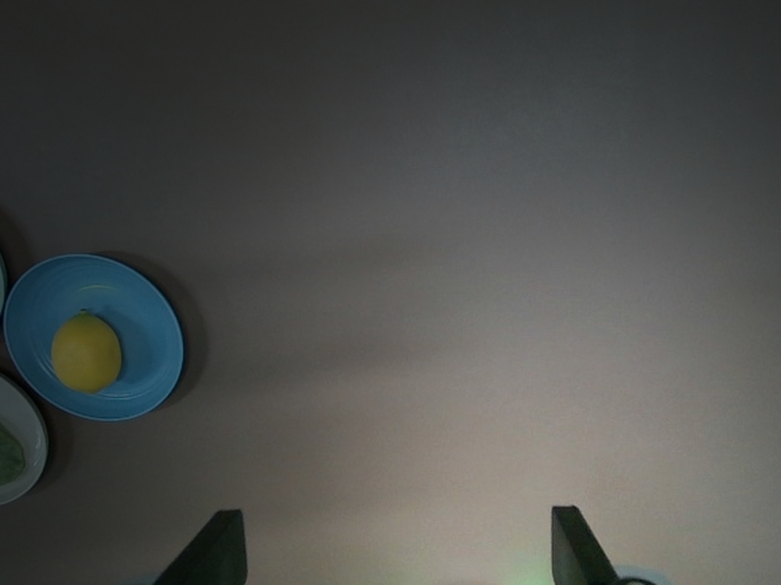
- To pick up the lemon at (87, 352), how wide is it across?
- About 3.0 in, judging by the image.
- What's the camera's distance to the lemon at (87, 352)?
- Its depth is about 21.7 in.
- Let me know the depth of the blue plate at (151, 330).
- It's roughly 23.4 in from the lens.
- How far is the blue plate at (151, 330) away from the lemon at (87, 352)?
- Just about 2.7 in.
